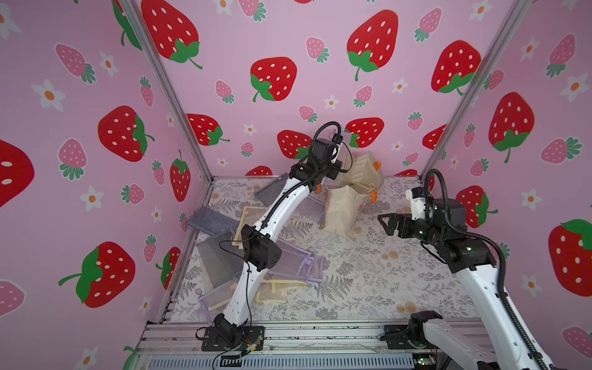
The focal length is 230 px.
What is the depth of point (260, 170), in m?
1.247
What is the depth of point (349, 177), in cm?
111.5
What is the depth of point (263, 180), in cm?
123.1
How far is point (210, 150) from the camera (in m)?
1.134
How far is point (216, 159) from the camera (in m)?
1.181
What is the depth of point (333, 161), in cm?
77.5
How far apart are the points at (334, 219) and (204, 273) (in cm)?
57.3
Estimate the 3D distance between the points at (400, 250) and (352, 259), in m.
0.214
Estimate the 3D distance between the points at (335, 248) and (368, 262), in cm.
14.6
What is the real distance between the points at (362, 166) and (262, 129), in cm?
50.0
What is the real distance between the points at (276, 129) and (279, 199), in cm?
56.5
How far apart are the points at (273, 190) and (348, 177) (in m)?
0.389
